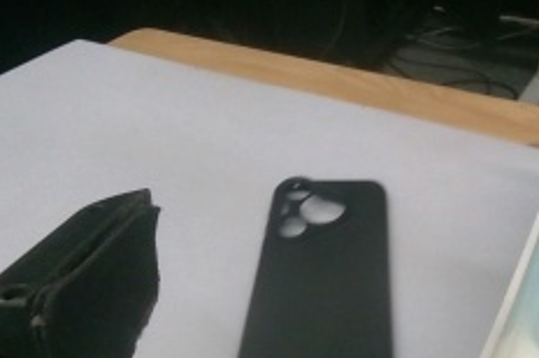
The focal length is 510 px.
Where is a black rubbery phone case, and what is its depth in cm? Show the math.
Position in the image: (319, 289)
Edges: (253, 291), (388, 298)
Apparent size = √((388 − 253)² + (298 − 291)²) = 135 px
Real size ≈ 7.4 cm
Distance = focal length × real size ÷ apparent size = 510 × 7.4 ÷ 135 = 28.0 cm
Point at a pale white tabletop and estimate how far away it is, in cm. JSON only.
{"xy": [59, 131], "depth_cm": 45.4}
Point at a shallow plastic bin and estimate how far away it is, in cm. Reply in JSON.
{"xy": [509, 296], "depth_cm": 16.3}
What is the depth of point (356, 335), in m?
0.255
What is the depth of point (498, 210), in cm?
33.2
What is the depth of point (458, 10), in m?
1.831
